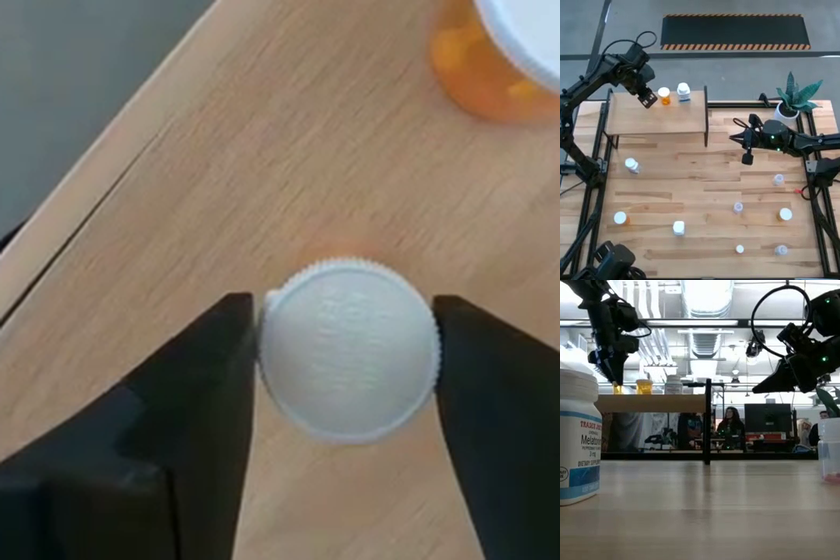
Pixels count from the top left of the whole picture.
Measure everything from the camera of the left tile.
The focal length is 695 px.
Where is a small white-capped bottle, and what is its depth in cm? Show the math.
Position in the image: (344, 349)
Edges: (350, 257), (350, 443)
Size in the image = 443 - 257 = 186 px
Real size ≈ 2.7 cm
Distance = focal length * real size / size in the image = 695 * 2.7 / 186 = 10.1 cm
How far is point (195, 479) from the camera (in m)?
0.07
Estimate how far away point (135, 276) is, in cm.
16.1
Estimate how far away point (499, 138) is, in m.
0.16
